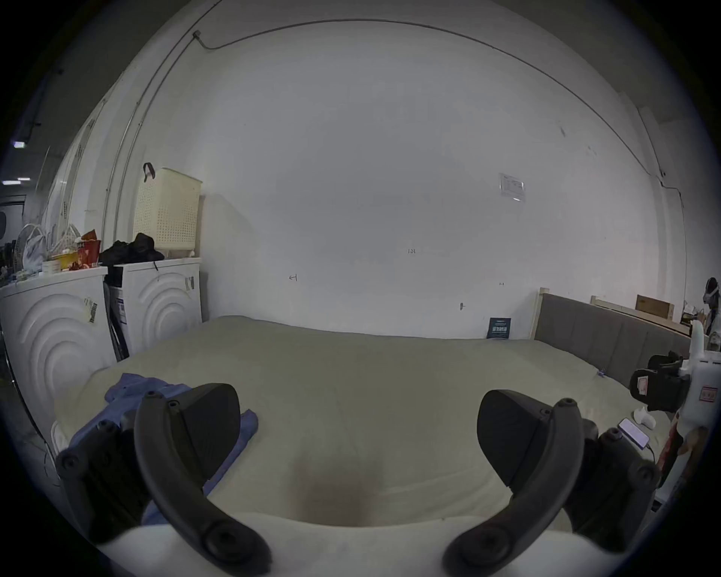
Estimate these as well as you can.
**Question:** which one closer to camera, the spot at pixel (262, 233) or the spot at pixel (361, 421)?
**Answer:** the spot at pixel (361, 421)

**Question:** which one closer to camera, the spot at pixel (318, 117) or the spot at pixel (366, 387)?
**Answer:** the spot at pixel (366, 387)

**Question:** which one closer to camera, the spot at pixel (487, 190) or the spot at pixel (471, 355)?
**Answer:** the spot at pixel (471, 355)

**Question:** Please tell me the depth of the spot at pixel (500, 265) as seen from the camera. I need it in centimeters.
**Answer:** 111.6 centimeters

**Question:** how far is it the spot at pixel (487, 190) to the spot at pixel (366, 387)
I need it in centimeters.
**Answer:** 125.4 centimeters

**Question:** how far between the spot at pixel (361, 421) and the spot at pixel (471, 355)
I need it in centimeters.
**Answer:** 65.9 centimeters

